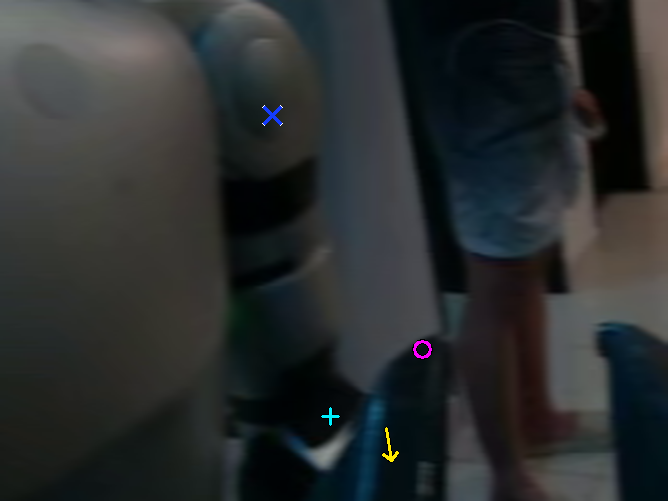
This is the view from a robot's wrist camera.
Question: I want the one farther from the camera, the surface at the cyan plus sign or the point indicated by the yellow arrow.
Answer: The surface at the cyan plus sign, it's more distant.

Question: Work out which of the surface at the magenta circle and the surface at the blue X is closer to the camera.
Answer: Should be the surface at the magenta circle.

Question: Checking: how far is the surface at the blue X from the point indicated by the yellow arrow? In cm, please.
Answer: The distance is about 27.4 centimetres.

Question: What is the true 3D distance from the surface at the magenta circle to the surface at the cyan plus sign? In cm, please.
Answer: That's roughly 32.7 centimetres.

